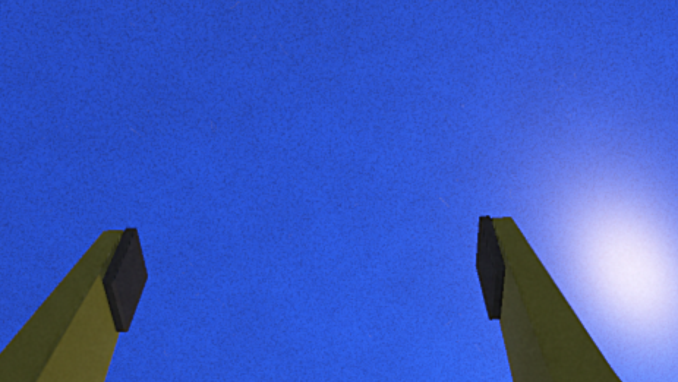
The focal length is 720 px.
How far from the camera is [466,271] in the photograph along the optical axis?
66.5cm

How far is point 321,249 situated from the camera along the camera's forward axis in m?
0.65

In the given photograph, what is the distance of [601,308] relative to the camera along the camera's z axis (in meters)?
0.69

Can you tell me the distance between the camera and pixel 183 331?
0.70 meters

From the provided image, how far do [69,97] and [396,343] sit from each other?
1.235 feet

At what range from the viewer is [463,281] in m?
0.67

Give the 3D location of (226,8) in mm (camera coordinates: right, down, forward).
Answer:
(-82, -133, 524)

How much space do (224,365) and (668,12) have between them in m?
0.51

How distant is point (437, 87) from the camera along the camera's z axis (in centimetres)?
56.3

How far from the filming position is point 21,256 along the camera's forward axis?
0.64 m

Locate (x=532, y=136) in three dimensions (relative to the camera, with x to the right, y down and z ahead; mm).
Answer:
(159, -45, 589)

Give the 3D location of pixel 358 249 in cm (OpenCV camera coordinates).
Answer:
(1.7, 5.2, 64.8)

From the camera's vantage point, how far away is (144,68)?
548 mm

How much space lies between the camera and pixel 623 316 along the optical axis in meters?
0.70
